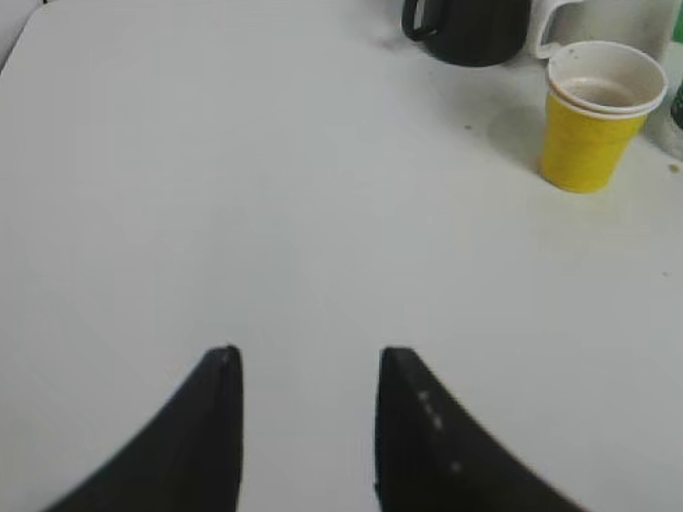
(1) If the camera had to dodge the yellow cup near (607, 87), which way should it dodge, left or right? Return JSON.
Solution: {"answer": "left"}
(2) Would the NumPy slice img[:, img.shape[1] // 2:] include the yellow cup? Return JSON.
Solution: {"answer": "yes"}
